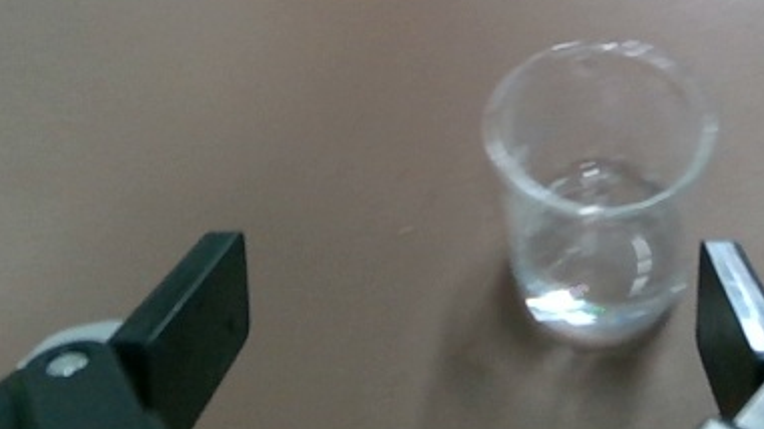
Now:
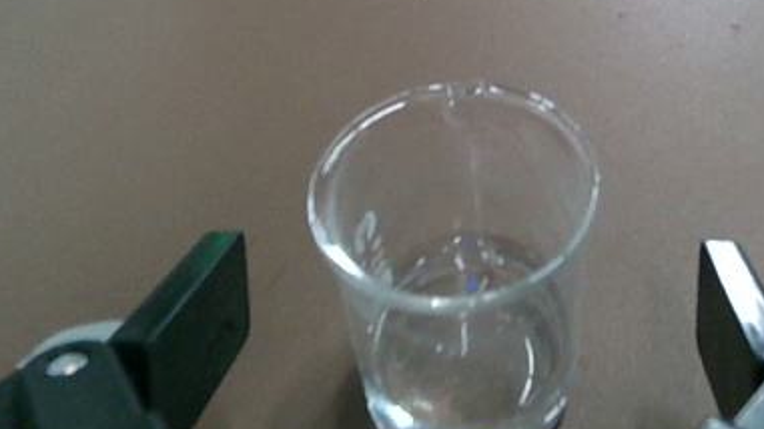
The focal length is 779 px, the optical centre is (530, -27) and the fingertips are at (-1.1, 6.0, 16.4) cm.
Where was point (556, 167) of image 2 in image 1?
[669, 108]
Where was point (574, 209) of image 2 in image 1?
[684, 142]
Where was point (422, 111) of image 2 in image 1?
[557, 65]
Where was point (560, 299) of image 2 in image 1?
[677, 209]
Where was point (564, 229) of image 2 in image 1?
[674, 158]
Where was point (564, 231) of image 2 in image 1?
[674, 159]
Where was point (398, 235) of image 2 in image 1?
[544, 159]
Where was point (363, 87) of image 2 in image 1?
[464, 46]
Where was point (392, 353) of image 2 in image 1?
[542, 250]
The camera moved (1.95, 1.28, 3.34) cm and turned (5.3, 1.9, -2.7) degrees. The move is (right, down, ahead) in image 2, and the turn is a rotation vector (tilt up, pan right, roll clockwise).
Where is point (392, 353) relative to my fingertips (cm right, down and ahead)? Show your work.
Match in image 1: (542, 250)
Lens distortion: small
Corrected for the turn = (542, 250) rotated by (-5.3, -1.9, 2.7) degrees = (501, 334)
Shift in x = 501 - 392 = 109 px
Pixels from centre = 501 - 530 = -29 px
Depth = (focal length * move right - pixels from centre * move ahead) / shift = (779 * 1.95 - (-29) * 3.34) / 109 = (1519.05 - (-96.86)) / 109 = 1615.91 / 109 = 14.8 cm
Right of the camera = (x - centre x) * depth / focal length = (392 - 530) * 14.8 / 779 = -2.6 cm
Down from the camera = (y - centre y) * depth / focal length = (353 - (-27)) * 14.8 / 779 = 7.2 cm
Offset = (right, down, depth) - fingertips = (-2.6, 7.2, 14.8) - (-1.1, 6.0, 16.4) = (-1.5, 1.2, -1.6) cm
Between the fingers? maybe
